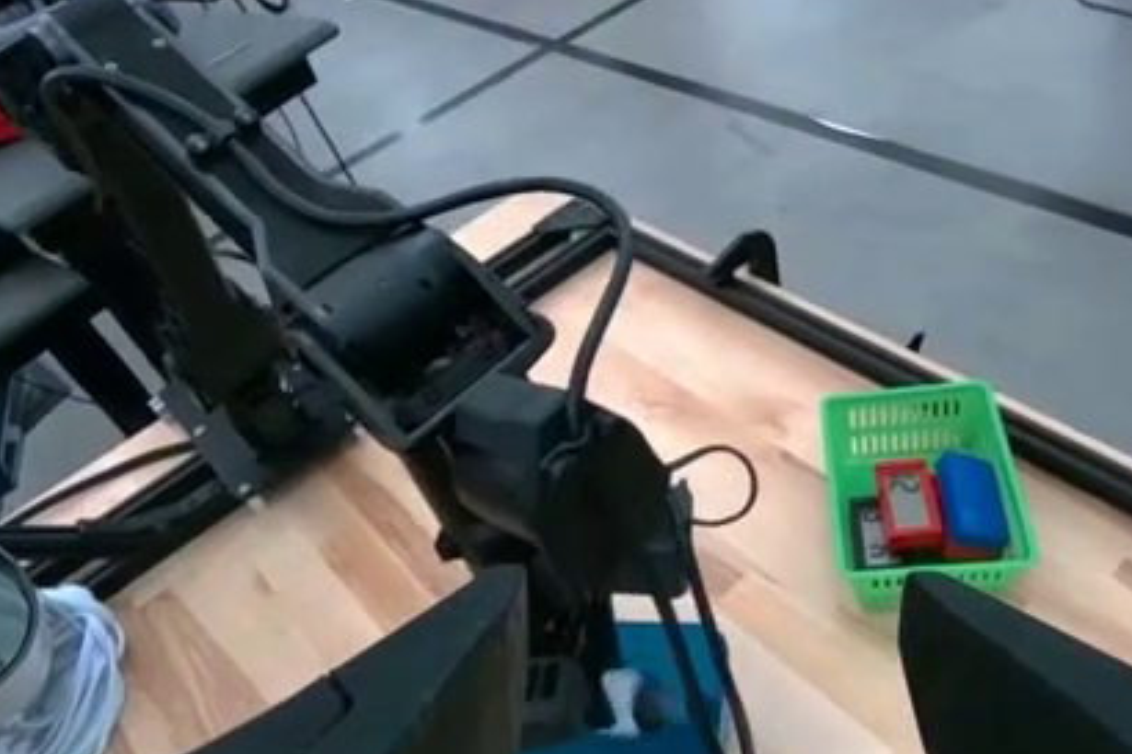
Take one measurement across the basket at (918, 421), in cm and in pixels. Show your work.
Physical span ≈ 11.7 cm
Opposite edges: (832, 505), (1018, 478)
Span in pixels = √((1018 - 832)² + (505 - 478)²) = 188 px
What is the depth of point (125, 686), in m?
0.66
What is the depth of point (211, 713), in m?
0.63
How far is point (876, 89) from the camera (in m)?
2.78
